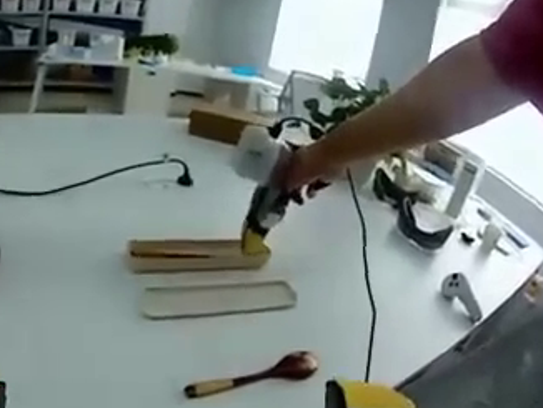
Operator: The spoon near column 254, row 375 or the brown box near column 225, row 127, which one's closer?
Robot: spoon
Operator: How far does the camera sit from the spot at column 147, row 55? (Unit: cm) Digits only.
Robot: 317.9
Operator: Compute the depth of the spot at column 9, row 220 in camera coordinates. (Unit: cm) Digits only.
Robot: 47.5
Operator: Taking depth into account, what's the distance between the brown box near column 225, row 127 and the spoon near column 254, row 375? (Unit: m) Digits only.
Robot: 0.921
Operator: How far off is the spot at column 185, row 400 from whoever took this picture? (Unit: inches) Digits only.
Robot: 12.8
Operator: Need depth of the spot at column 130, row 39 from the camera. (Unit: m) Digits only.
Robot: 3.192
